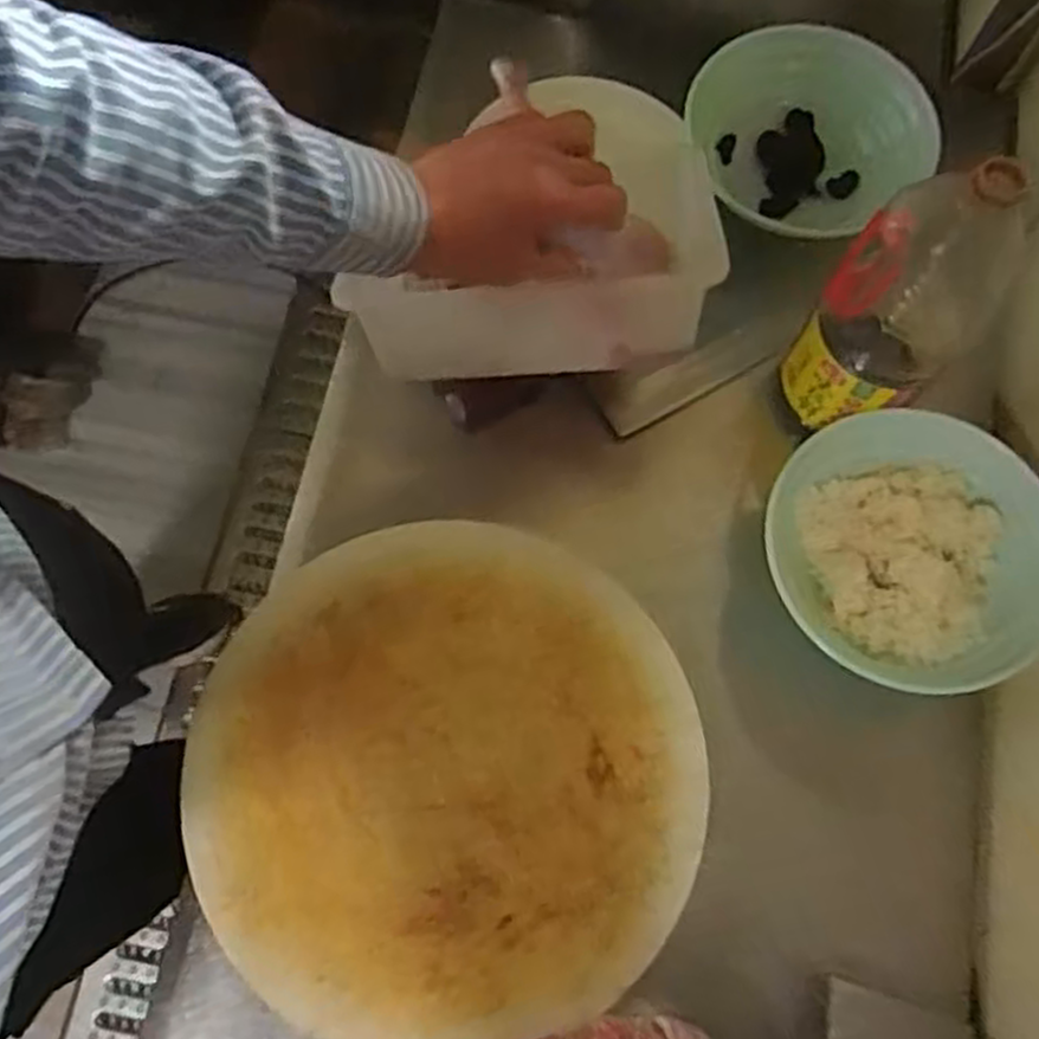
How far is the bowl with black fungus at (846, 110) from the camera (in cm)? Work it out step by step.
Opposite edges: (689, 131), (942, 131)
Physical span ~ 24.0 cm
Span in the image = 942 - 689 = 253 px
Focal length ~ 900 px
Depth = focal length * physical span / span in the image = 900 * 24.0 / 253 = 85.4 cm
